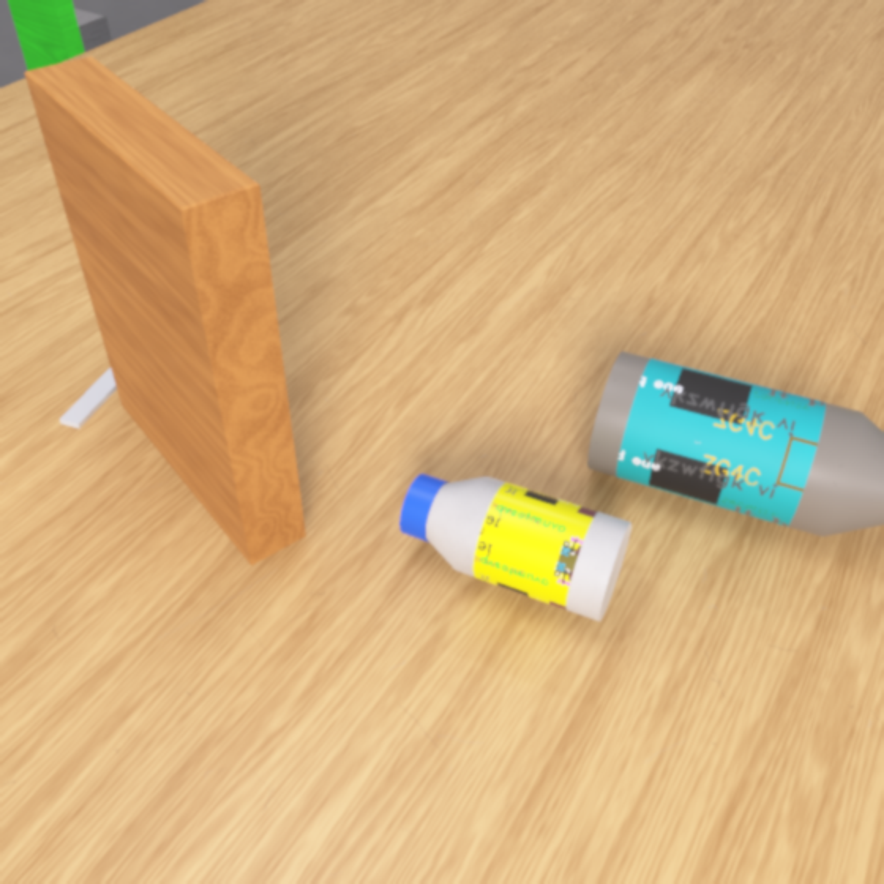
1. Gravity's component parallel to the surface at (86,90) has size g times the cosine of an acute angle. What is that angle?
90°
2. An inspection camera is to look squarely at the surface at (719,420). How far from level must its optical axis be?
58°
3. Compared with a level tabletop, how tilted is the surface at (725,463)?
66°
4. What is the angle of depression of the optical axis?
43°
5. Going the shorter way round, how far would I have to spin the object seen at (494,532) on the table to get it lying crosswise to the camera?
24°
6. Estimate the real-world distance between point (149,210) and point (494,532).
19.2 centimeters
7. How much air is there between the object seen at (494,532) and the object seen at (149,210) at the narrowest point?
4.8 centimeters
